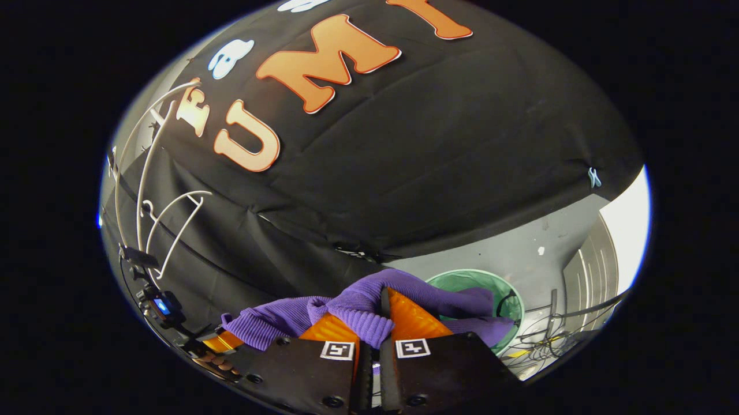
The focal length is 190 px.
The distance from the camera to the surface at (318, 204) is 95 cm.
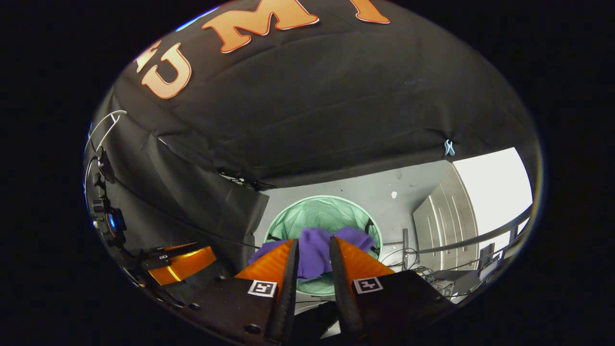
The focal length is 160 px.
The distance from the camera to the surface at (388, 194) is 96 cm.
